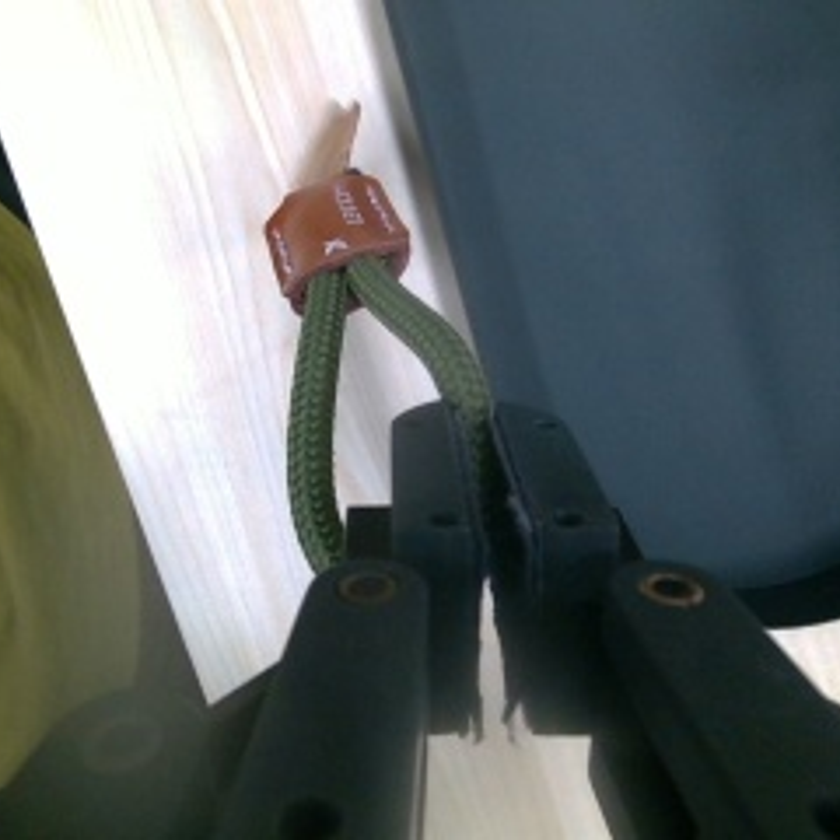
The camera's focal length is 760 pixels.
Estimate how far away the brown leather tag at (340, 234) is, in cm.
14.6
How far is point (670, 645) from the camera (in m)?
0.060
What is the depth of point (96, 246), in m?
0.251
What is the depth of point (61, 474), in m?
0.310
